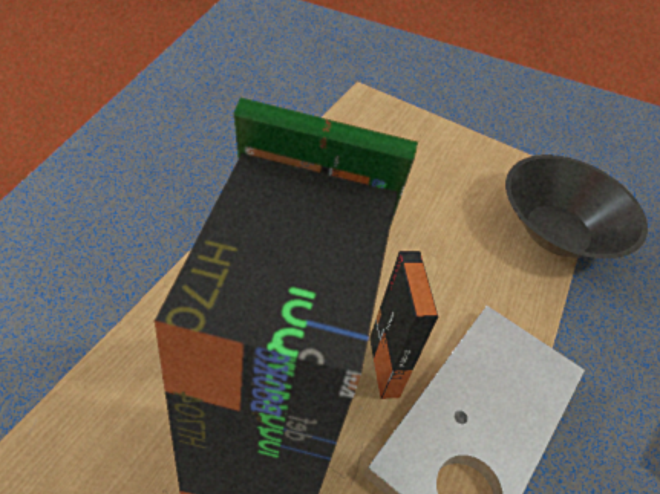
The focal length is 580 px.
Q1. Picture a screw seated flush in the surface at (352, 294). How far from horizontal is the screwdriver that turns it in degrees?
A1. 90°

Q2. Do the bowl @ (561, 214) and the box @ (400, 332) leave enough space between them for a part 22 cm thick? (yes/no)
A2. No

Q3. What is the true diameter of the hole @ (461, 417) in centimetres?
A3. 1 cm

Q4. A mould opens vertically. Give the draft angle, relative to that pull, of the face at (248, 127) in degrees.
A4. 13°

